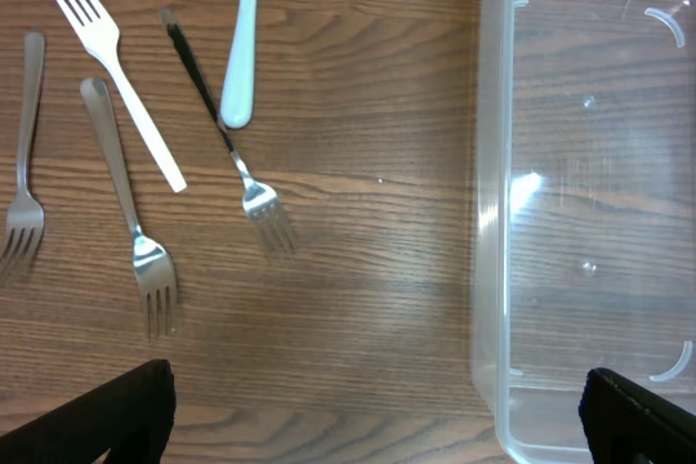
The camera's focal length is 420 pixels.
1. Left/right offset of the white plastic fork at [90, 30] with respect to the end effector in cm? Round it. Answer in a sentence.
Relative to the jaws, the side-to-side position of the white plastic fork at [90, 30] is 21 centimeters to the left.
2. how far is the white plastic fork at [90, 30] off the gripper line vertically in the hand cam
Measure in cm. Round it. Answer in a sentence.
Looking through the wrist camera, the vertical separation between the gripper's forward line and the white plastic fork at [90, 30] is 7 centimeters up.
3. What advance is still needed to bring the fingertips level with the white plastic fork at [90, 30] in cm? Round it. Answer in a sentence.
Along the tool axis, the white plastic fork at [90, 30] sits beyond the tool tip by 26 centimeters.
